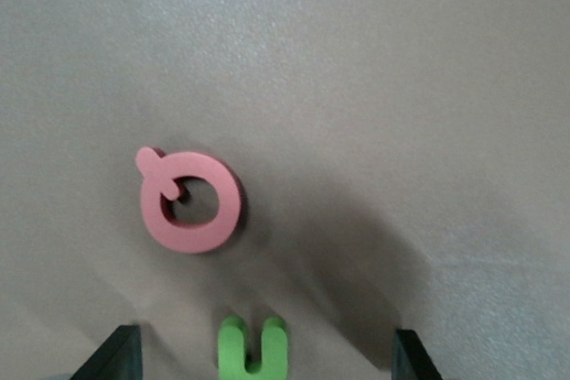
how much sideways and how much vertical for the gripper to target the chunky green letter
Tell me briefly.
You'd go 3 millimeters to the left and 1 millimeter down.
